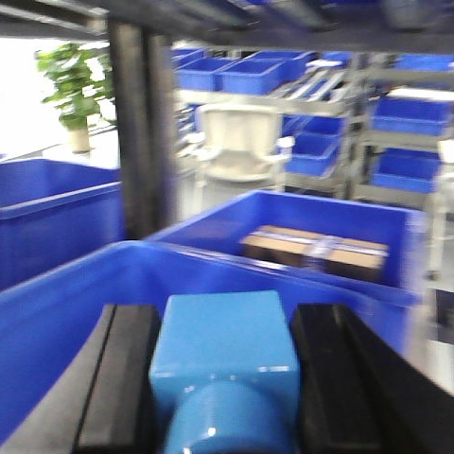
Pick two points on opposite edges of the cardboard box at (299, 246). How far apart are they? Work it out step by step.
Physical size ≈ 26.2 cm
Opposite edges: (245, 236), (383, 264)
Apparent size = √((383 − 245)² + (264 − 236)²) = 141 px
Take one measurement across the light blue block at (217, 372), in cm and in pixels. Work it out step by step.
Physical size ≈ 2.9 cm
Opposite edges: (149, 372), (299, 372)
Apparent size = 299 − 149 = 150 px
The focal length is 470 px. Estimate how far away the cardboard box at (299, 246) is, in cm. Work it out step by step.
Distance = focal length × physical size ÷ apparent size = 470 × 26.2 ÷ 141 = 87.3 cm
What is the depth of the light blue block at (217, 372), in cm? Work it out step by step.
Distance = focal length × physical size ÷ apparent size = 470 × 2.9 ÷ 150 = 9.1 cm
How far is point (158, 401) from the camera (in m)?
0.090
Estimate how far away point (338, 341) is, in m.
0.100
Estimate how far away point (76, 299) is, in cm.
51.9
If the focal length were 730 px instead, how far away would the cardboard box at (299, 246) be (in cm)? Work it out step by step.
Distance = focal length × physical size ÷ apparent size = 730 × 26.2 ÷ 141 = 135.6 cm
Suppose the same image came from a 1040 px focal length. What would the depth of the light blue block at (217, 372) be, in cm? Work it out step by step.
Distance = focal length × physical size ÷ apparent size = 1040 × 2.9 ÷ 150 = 20.1 cm
